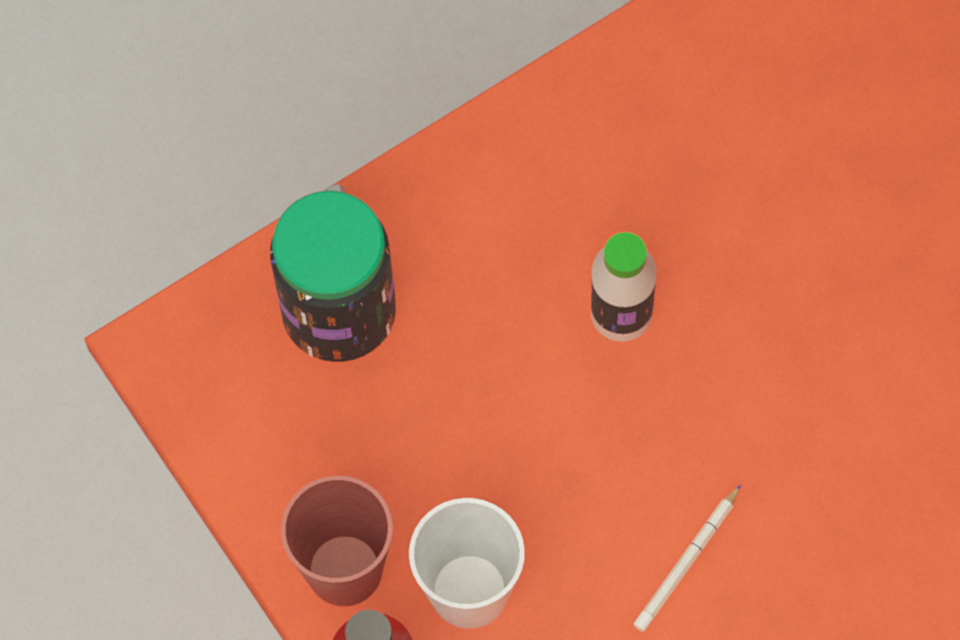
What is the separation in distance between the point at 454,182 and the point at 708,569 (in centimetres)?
35.2

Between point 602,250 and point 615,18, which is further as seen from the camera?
point 615,18

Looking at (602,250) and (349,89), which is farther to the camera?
(349,89)

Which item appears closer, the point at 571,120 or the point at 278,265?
the point at 278,265

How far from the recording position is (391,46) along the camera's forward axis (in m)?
3.256

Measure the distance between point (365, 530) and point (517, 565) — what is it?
0.131 m

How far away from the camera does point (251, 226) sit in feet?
10.475

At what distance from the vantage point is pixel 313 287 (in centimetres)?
236.6

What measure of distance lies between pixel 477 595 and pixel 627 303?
0.766 feet

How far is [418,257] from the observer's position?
2520 millimetres

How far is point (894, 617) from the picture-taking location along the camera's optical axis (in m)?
2.416

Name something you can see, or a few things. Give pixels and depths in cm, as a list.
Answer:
- bottle [623,288]: 240.8 cm
- cup [338,538]: 244.0 cm

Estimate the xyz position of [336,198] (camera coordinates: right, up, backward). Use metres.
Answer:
(-0.101, 0.085, -2.390)

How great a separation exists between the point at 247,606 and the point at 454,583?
0.666 meters

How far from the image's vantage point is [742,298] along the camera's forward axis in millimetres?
2504

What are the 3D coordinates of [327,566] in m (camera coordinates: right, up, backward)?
(-0.109, -0.176, -2.433)

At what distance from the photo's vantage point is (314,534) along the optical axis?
241.5 centimetres

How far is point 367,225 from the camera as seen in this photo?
2382mm
